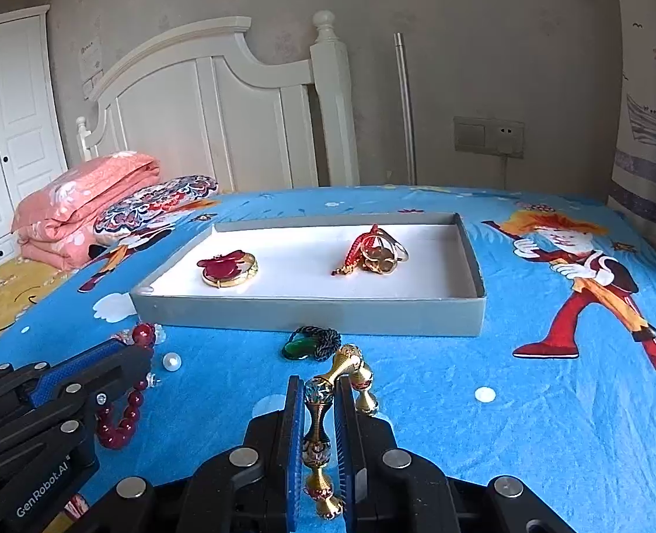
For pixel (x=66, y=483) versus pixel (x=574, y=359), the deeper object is pixel (x=574, y=359).
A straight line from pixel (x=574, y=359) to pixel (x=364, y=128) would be 0.846 m long.
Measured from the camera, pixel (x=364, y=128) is 0.922 m away.
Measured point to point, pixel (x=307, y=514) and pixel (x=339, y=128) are 0.887 m apart.
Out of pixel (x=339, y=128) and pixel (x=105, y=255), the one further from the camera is pixel (x=339, y=128).
